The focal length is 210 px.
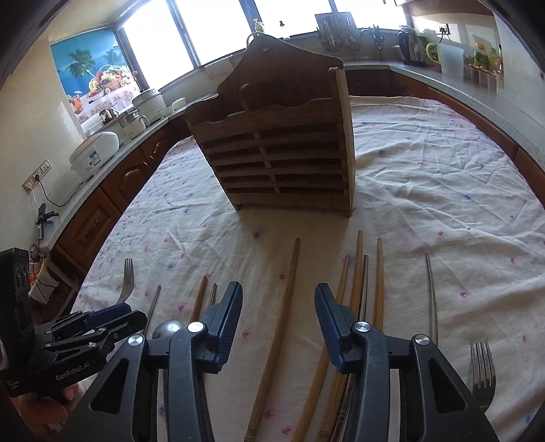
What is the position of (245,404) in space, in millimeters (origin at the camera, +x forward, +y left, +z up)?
(111, 22, -122)

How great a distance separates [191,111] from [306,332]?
224 millimetres

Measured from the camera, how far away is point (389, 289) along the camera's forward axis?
14.2 centimetres

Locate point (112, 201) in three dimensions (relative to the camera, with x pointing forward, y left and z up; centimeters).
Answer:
(81.7, 83.7, 16.3)

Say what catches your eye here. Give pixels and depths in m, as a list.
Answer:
- single bamboo chopstick [279, 323]: 0.147 m

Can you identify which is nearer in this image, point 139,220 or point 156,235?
point 156,235

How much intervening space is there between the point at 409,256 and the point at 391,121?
310 millimetres

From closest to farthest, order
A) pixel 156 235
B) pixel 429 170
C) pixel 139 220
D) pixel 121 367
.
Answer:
pixel 121 367 → pixel 429 170 → pixel 156 235 → pixel 139 220

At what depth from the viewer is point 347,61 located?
3.112ft

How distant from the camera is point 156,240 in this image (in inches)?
10.45

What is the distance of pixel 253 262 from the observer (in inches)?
7.73

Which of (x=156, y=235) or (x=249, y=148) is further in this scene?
(x=156, y=235)

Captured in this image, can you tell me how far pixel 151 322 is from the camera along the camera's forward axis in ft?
0.584

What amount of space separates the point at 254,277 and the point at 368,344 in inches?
5.15

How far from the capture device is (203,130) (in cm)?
17.7

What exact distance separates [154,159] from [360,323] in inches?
54.35

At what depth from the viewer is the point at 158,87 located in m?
1.561

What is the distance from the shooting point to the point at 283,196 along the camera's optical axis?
0.215 metres
